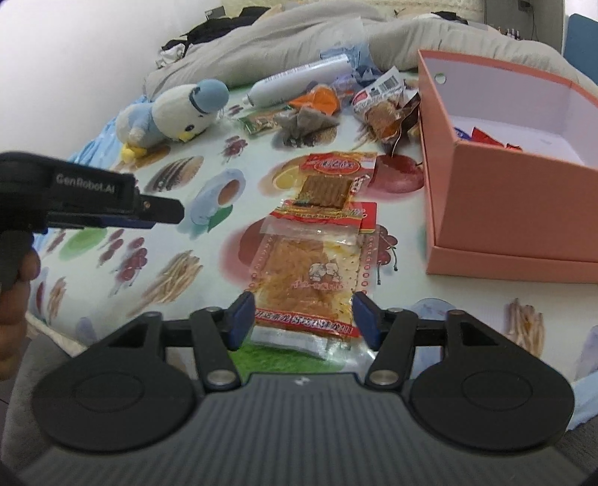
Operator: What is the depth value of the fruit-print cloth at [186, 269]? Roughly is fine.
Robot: Around 26 centimeters
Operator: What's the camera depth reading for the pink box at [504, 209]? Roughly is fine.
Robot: Around 14 centimeters
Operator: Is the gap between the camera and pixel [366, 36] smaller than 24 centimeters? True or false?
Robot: False
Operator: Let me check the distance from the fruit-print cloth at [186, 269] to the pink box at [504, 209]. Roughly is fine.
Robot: Around 28 centimeters
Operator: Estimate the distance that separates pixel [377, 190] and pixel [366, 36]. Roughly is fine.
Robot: Around 46 centimeters
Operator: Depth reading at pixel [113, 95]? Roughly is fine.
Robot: Around 122 centimeters
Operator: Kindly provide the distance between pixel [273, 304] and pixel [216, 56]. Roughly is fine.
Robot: Around 74 centimeters
